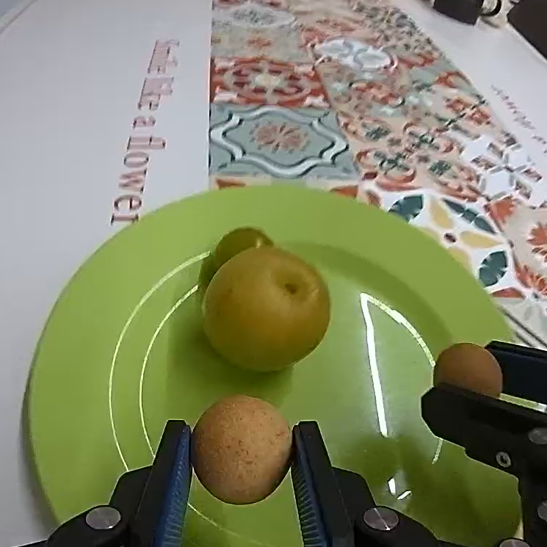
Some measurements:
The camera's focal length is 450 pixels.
Operator: Which wording, farther from or closer to, turns 'the brown round pear at pixel [241, 458] is ___ the lens than the yellow-green pear at pixel [266, 308]' into an incorrect statement?
Robot: farther from
Operator: Cutting away the image from the bottom up, is the brown round pear at pixel [241, 458] gone before the yellow-green pear at pixel [266, 308]?
Robot: yes
Operator: For a grab at the centre of this view, which way would the grab be too far relative to the green plate at pixel [100, 379], right or left?
Robot: right
